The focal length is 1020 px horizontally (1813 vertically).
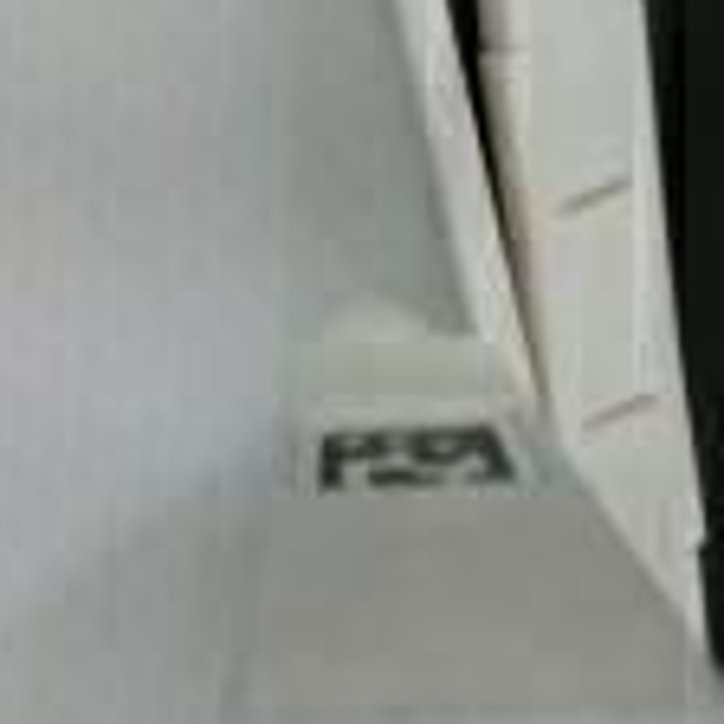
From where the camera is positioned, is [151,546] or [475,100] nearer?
[475,100]

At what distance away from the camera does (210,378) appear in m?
0.185

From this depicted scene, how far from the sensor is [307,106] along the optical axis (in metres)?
0.181

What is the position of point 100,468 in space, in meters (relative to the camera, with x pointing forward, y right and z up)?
(0.186, -0.047, -0.011)

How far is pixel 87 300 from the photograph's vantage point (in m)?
0.183

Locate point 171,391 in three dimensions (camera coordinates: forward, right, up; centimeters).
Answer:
(18.5, -3.4, -0.3)

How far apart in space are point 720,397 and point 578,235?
0.050 m

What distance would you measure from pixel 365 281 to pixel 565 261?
0.040 m

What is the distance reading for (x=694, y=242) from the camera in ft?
0.617

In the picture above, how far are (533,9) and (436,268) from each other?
38 millimetres

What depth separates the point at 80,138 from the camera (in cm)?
18.0

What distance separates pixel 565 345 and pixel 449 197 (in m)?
0.023

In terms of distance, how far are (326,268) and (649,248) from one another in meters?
0.057

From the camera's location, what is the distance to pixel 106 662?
0.190 metres

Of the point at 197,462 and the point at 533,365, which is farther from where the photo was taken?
the point at 197,462

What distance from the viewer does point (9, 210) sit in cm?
18.1

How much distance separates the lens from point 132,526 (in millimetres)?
188

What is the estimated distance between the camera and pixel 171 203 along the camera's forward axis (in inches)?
7.17

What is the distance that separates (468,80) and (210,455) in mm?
60

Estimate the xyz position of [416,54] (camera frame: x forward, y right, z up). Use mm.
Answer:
(155, 8, 26)

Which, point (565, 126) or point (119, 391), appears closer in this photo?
point (565, 126)
